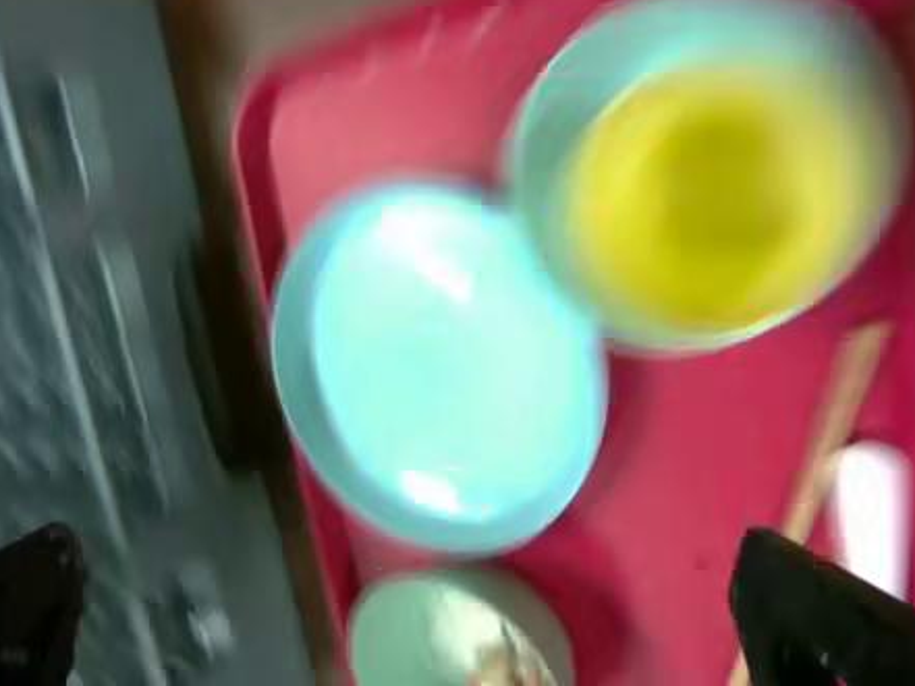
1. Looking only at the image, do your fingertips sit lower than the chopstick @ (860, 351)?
yes
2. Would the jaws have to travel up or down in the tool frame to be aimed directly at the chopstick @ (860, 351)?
down
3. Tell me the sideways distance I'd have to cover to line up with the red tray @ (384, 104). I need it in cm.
left: 1.4
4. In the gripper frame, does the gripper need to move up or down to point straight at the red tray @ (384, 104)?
up
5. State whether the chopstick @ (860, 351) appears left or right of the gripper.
right
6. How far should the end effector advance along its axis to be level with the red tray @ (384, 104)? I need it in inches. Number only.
10.8
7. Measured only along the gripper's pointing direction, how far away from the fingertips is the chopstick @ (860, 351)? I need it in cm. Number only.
14.9
